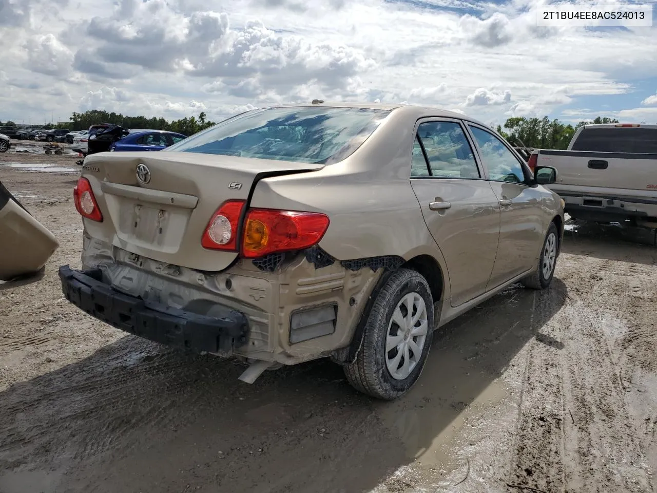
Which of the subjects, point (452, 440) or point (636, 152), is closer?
point (452, 440)

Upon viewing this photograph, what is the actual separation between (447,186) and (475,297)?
1.02 m

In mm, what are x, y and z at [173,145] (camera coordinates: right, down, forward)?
(-1141, -741, 3926)

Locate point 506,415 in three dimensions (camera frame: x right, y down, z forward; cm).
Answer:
(107, 101, 319)

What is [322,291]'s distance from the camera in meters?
2.62

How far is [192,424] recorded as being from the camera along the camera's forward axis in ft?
9.59

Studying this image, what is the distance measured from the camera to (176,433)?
2830 mm

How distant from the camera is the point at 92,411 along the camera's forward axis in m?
3.01

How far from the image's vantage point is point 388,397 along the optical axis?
10.4 feet

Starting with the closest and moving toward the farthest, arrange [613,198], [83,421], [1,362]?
[83,421]
[1,362]
[613,198]

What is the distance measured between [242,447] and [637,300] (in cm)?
465

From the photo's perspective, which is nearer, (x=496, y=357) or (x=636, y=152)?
(x=496, y=357)

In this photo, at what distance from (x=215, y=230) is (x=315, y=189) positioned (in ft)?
1.72

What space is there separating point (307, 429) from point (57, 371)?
1.74m

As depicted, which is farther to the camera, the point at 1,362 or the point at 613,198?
the point at 613,198

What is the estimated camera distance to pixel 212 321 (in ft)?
8.10

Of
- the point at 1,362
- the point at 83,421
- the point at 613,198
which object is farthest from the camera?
the point at 613,198

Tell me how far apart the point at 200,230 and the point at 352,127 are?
1238 millimetres

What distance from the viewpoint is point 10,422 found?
287 cm

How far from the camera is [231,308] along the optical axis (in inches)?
101

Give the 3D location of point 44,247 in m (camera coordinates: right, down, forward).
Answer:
(-2.83, 0.01, 5.32)

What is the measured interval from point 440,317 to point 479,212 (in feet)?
2.70

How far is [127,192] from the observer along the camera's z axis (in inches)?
114
